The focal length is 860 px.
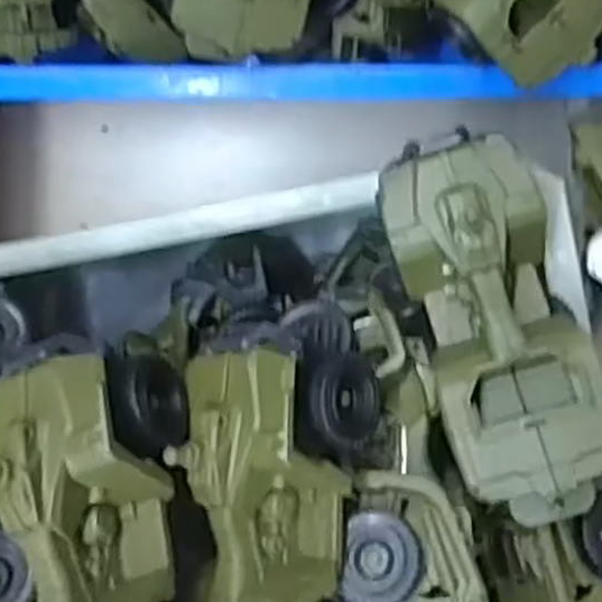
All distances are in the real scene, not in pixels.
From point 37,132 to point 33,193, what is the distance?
0.049 m

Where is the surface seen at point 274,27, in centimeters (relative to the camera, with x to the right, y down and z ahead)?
(-1.6, -15.9, 48.6)

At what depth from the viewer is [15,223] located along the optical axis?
70.7 centimetres

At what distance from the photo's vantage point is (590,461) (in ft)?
1.308

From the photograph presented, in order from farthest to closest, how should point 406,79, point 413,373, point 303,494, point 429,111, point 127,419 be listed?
point 429,111 → point 406,79 → point 413,373 → point 303,494 → point 127,419

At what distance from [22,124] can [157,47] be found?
190mm

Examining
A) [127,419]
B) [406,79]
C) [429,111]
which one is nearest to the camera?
[127,419]

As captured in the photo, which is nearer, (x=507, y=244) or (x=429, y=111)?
(x=507, y=244)

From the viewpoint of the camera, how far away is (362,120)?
2.173 feet

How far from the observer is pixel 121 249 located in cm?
51.6

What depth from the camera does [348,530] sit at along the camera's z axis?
0.427 meters

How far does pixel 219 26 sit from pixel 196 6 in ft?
0.058

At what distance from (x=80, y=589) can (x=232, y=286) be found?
7.58 inches

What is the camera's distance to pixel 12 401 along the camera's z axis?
379mm

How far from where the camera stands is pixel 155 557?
0.384 m

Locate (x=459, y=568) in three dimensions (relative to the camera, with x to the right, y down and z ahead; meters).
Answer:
(0.073, 0.121, 0.408)

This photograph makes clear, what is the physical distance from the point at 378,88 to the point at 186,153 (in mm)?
199

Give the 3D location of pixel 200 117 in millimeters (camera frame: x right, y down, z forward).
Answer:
(-80, -145, 670)

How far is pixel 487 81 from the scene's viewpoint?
0.501 meters

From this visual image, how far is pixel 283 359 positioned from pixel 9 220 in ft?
1.333

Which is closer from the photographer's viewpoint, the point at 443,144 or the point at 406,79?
the point at 443,144

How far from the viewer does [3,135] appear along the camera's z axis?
69.6cm

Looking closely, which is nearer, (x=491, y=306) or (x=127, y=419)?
(x=127, y=419)
